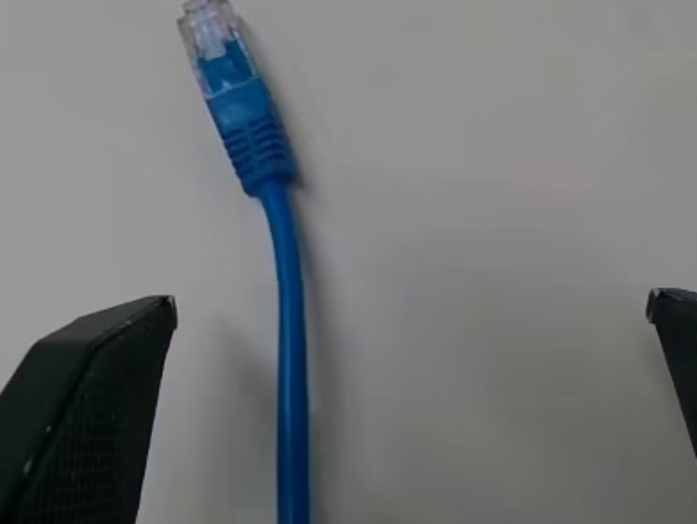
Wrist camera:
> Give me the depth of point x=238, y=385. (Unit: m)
0.117 m
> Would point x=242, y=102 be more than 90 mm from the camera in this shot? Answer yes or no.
yes
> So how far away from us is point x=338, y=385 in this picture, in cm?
11.8 cm
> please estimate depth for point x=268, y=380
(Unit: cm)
11.7 cm
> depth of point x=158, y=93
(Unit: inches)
5.4 in
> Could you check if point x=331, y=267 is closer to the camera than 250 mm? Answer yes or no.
yes
